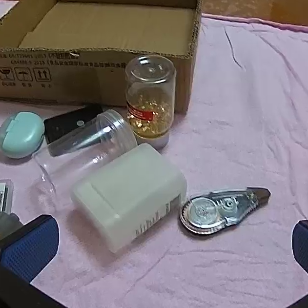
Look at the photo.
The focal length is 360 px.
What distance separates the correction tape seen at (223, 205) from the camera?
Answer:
approx. 31.9 cm
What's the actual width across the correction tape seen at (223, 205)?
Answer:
approx. 3.4 cm
